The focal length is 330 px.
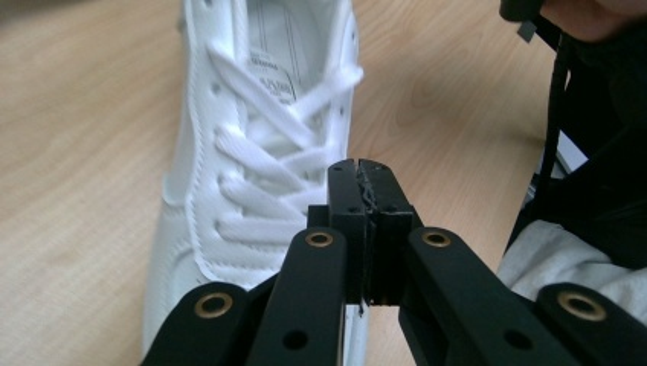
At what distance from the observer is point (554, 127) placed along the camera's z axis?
0.305 metres

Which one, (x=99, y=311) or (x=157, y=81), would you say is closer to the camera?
(x=99, y=311)

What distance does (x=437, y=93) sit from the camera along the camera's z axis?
0.302m

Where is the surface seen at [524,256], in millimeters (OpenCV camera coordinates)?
(161, 59, 264)

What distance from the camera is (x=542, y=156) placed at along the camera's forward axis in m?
0.327

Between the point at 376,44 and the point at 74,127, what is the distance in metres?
0.237

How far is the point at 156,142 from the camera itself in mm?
188

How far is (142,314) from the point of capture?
15.4 cm

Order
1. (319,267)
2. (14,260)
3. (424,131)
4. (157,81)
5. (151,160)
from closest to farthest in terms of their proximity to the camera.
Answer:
(319,267)
(14,260)
(151,160)
(157,81)
(424,131)

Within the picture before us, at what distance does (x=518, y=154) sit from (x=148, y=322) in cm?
32.3

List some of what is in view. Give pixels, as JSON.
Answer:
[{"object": "laces", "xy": [260, 153]}]

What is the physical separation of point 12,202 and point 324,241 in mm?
167

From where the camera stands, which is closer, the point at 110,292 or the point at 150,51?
the point at 110,292

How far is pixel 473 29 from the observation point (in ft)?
1.226

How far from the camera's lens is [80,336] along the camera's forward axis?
0.468 feet

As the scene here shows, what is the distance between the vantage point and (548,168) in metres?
0.318

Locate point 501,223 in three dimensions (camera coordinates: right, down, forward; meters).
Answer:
(0.144, 0.033, 0.268)

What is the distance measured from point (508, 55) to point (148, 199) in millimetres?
400
